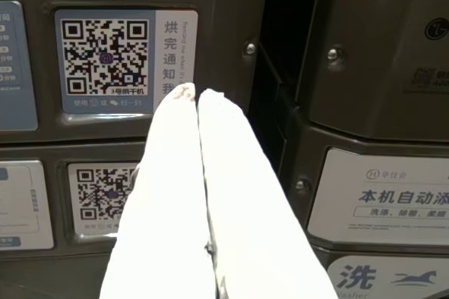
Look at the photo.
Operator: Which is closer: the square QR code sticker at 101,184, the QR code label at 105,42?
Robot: That would be the QR code label.
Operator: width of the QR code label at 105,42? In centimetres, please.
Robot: Just about 6.1 cm.
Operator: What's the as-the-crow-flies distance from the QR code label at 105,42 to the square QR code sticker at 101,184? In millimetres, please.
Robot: Best guess: 133 mm.
